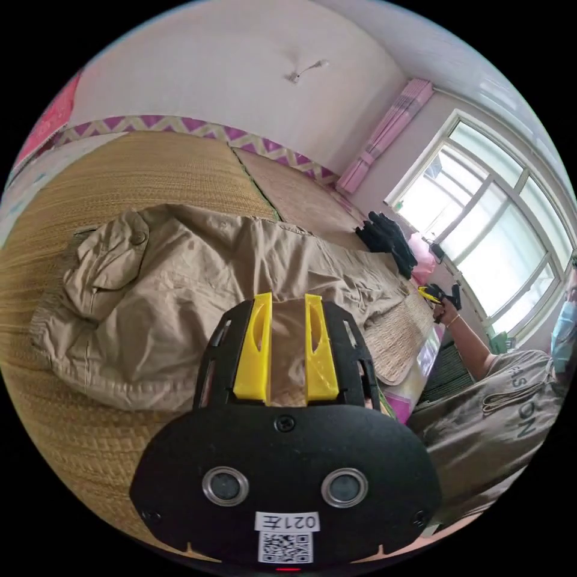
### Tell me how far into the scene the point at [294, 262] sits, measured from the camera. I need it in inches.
Roughly 20.6 in.

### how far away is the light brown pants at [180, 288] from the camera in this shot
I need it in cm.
Roughly 25.0 cm.

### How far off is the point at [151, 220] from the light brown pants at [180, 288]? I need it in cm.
Roughly 22.0 cm.

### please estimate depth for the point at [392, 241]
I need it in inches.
Roughly 44.6 in.

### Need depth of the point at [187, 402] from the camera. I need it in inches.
Roughly 7.6 in.

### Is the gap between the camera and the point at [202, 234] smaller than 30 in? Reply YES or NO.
YES.

